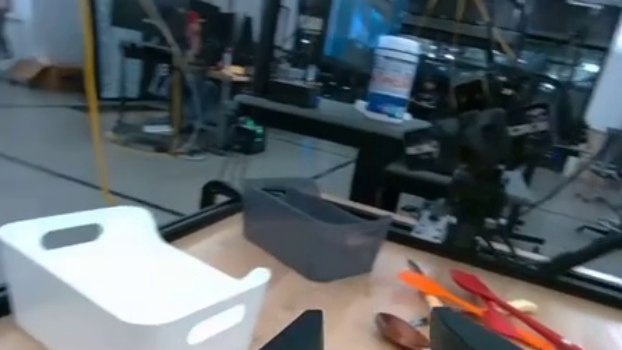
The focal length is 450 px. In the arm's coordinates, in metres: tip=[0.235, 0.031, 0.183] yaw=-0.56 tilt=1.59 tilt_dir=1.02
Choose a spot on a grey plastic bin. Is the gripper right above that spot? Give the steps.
Grey plastic bin: pixel (315, 229)
Going straight down, the gripper lands: below the image
Error right in the image ≈ -0.008 m
Error up in the image ≈ 0.423 m
Image right, in the arm's axes = (cos(yaw), sin(yaw)) = (cos(-0.56), sin(-0.56)) = (0.847, -0.531)
Image up, in the arm's axes = (-sin(yaw), cos(yaw)) = (0.531, 0.847)
Move = error right · image right + error up · image up = -0.008 · (0.847, -0.531) + 0.423 · (0.531, 0.847) = (0.218, 0.363) m
New position = tip + move = (0.235, 0.031) + (0.218, 0.363) = (0.453, 0.394) m
Length of the move = √(0.218² + 0.363²) = 0.423 m
Lined up (within 0.02 m)? 0.423 ≥ 0.02, so no
